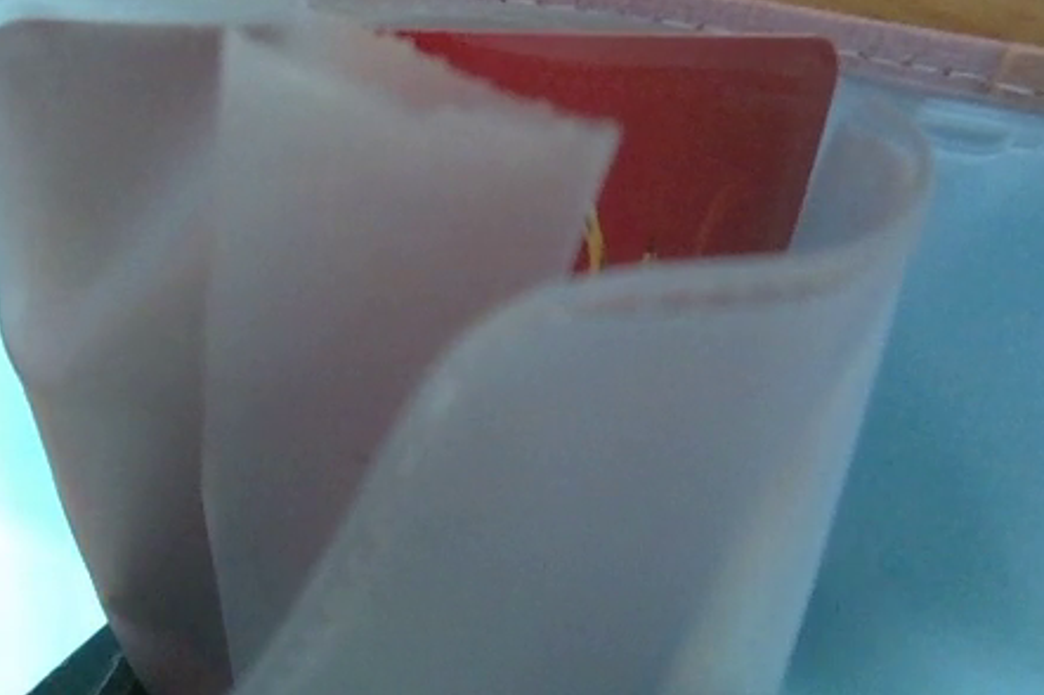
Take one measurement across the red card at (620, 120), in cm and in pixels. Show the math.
Actual span ≈ 1.7 cm
Endpoints: (619, 261), (622, 37)
Apparent span = √((622 - 619)² + (261 - 37)²) = 224 px
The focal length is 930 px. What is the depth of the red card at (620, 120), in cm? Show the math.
Depth = focal length × actual span / apparent span = 930 × 1.7 / 224 = 7.1 cm
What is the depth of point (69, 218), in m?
0.084
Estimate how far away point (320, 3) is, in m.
0.077
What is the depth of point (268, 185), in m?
0.077
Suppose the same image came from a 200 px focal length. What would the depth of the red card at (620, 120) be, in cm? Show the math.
Depth = focal length × actual span / apparent span = 200 × 1.7 / 224 = 1.5 cm
